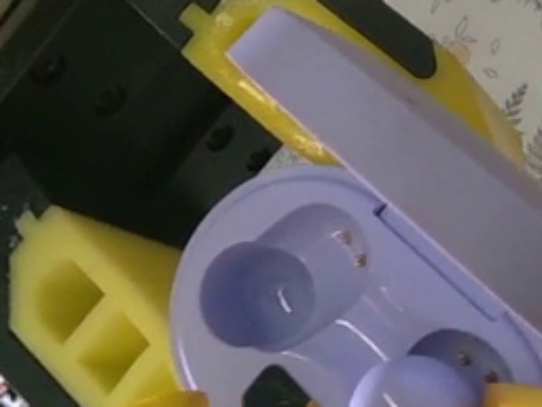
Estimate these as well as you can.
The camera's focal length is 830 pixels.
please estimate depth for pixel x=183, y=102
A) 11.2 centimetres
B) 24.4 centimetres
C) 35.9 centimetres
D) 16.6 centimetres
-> D) 16.6 centimetres
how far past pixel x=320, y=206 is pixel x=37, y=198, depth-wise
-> 2.2 centimetres
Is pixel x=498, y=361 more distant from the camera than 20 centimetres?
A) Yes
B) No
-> B) No
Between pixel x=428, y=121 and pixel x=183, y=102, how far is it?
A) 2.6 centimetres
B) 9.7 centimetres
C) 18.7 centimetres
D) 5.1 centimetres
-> B) 9.7 centimetres
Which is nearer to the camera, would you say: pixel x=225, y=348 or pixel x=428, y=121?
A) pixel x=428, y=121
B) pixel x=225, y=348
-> A) pixel x=428, y=121
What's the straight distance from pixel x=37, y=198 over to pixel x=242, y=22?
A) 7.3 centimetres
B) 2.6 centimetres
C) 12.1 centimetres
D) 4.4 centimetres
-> D) 4.4 centimetres
